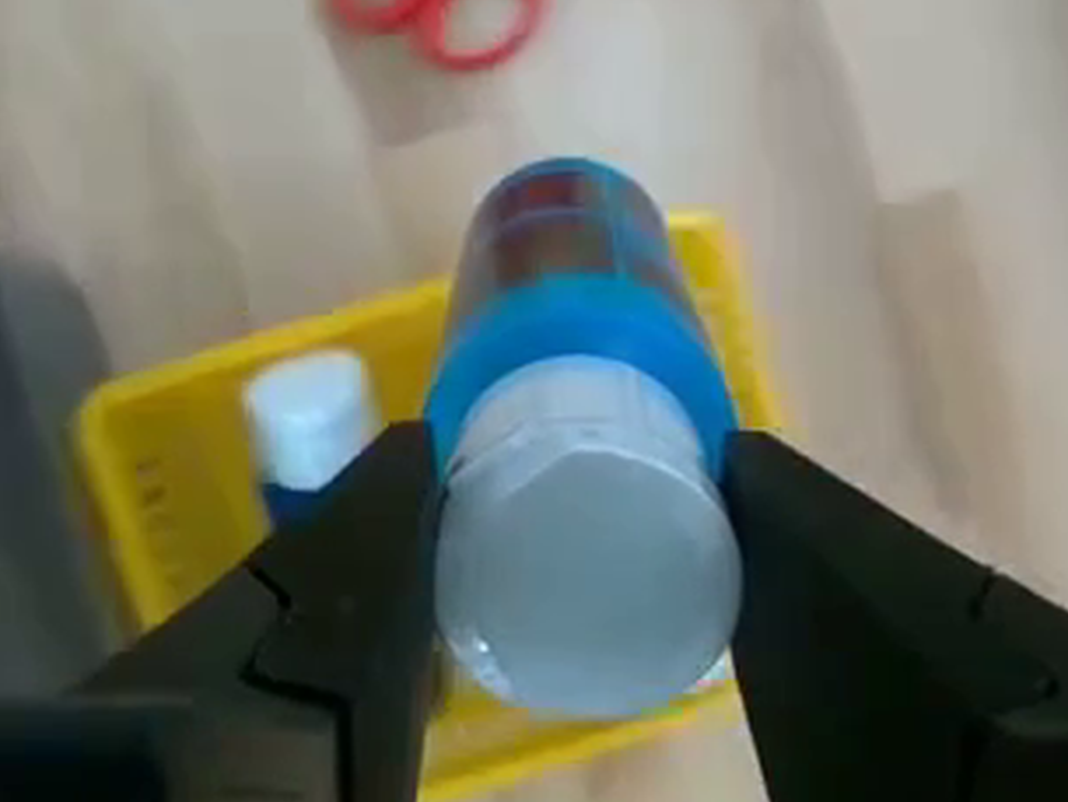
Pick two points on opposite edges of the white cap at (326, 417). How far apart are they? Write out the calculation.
Real size ≈ 2.8 cm
Opposite edges: (252, 438), (374, 404)
Size in the image = √((374 − 252)² + (438 − 404)²) = 127 px
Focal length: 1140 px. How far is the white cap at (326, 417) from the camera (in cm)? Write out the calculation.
Depth = focal length × real size / size in the image = 1140 × 2.8 / 127 = 25.1 cm
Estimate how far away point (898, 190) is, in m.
0.318
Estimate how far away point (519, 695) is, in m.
0.097
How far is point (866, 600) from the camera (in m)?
0.071
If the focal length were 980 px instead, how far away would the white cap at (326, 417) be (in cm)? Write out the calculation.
Depth = focal length × real size / size in the image = 980 × 2.8 / 127 = 21.6 cm
